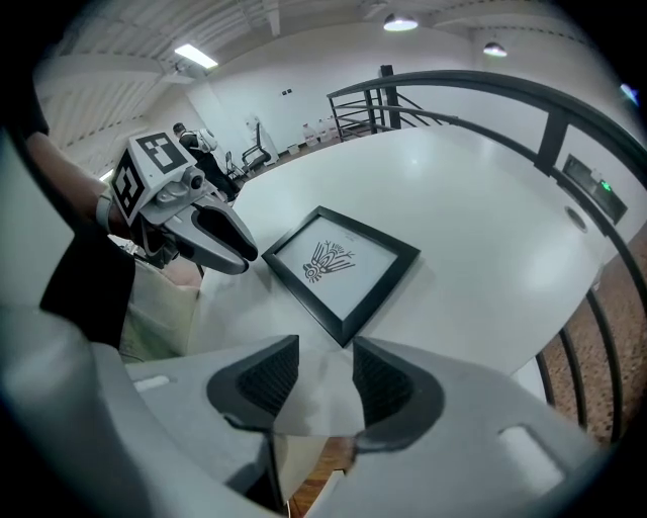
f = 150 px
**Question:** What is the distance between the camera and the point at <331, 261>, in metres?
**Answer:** 0.160 m

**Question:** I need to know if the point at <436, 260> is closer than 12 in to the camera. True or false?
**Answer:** true

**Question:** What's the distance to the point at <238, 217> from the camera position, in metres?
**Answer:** 0.204 m

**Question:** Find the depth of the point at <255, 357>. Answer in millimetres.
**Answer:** 73 mm

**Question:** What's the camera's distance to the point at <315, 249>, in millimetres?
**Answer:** 176 mm

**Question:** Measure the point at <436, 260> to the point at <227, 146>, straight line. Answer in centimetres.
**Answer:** 428.2 cm

